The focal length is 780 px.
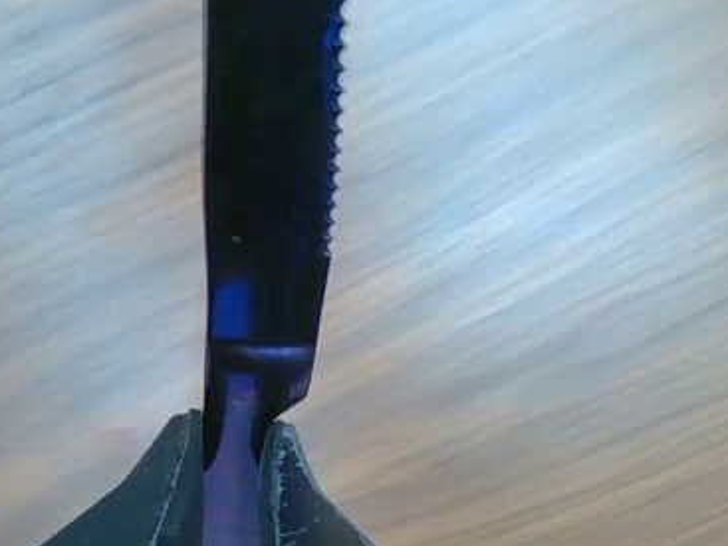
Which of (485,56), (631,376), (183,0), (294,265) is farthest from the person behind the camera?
(631,376)

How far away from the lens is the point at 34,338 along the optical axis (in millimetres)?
222

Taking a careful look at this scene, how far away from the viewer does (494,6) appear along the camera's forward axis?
22.2 cm

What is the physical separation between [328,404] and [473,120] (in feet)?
0.319

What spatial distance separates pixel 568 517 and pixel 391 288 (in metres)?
0.109

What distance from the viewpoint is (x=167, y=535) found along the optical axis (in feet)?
0.283

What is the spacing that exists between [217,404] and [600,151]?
15.8 centimetres

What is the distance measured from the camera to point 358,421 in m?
0.250

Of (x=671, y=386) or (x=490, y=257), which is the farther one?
(x=671, y=386)

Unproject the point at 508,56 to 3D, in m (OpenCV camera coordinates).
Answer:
(0.040, -0.061, 0.226)

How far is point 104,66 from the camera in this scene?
0.205 metres

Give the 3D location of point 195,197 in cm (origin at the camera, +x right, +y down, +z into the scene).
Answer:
(-4.9, -2.2, 22.0)

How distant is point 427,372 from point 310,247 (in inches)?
5.67

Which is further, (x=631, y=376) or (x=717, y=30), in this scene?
(x=631, y=376)

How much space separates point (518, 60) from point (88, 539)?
185 mm

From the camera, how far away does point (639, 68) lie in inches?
9.25

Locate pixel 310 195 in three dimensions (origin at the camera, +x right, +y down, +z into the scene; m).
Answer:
(-0.008, -0.011, 0.109)

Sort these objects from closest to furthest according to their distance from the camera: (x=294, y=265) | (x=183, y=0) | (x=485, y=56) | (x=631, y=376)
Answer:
(x=294, y=265) → (x=183, y=0) → (x=485, y=56) → (x=631, y=376)

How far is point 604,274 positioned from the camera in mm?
252

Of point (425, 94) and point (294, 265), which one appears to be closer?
point (294, 265)

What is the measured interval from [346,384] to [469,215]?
65 millimetres

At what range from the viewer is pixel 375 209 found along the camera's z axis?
231 mm

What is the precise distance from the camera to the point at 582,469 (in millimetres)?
272
